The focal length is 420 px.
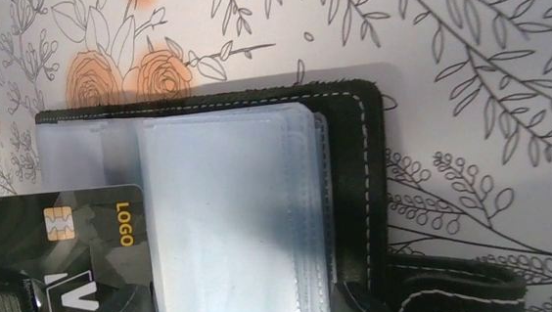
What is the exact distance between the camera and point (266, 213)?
106 millimetres

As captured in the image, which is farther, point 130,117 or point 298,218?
point 130,117

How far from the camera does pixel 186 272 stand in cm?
12.6

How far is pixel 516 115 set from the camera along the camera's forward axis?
0.277 ft

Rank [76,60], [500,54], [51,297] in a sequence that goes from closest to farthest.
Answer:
[500,54], [51,297], [76,60]

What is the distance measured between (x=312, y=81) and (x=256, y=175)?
27 millimetres

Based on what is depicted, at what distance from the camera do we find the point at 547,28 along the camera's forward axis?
0.080 m

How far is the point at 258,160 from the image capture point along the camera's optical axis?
105 mm

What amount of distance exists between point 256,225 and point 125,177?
5.6cm

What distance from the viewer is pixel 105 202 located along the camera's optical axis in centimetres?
13.4

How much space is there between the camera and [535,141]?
0.274 feet

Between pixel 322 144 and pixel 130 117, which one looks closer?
pixel 322 144

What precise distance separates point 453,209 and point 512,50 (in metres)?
0.034

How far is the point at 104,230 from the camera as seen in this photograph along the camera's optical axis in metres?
0.136

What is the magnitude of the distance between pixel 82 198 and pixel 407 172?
0.099 metres

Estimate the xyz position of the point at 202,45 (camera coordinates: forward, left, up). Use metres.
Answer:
(0.124, 0.022, 0.033)

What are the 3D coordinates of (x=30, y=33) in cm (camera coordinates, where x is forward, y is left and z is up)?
(17.7, 10.9, 5.4)

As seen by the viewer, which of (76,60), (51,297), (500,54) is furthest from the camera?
(76,60)

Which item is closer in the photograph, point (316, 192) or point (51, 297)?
point (316, 192)

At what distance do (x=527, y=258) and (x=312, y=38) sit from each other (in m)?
0.066

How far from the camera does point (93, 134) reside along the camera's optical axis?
0.143 m

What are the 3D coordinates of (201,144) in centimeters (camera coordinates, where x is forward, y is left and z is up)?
(11.5, 2.1, 0.3)
